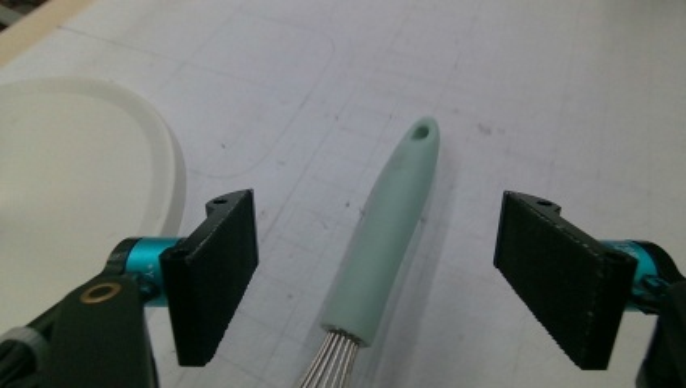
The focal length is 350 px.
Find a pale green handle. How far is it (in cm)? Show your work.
Location: (382, 238)
Edge pixels: (363, 219), (411, 237)
Size in pixels = sqrt((411 - 363)^2 + (237 - 219)^2) = 51 px
True size: about 2.4 cm
Depth = focal length * true size / size in pixels = 350 * 2.4 / 51 = 16.5 cm
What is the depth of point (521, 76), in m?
0.240
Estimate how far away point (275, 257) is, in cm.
17.4
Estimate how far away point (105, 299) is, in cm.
6.1
